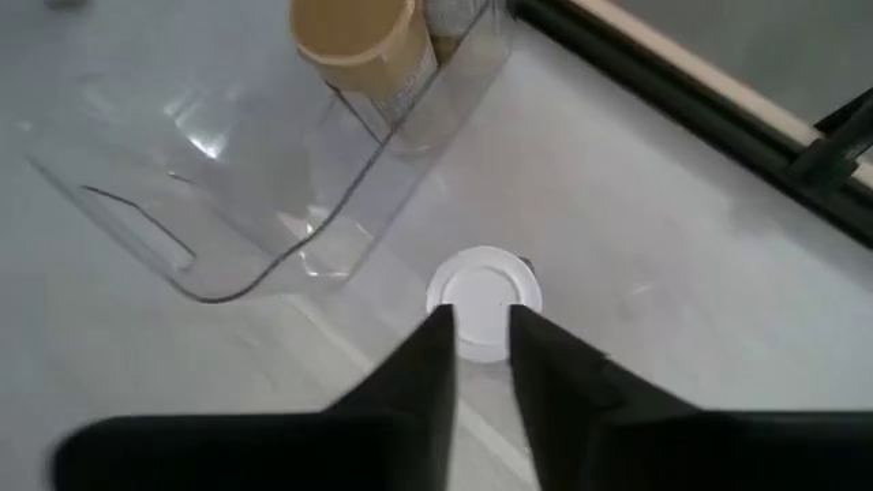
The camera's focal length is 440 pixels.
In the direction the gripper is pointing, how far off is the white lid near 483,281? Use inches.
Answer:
2.5 in.
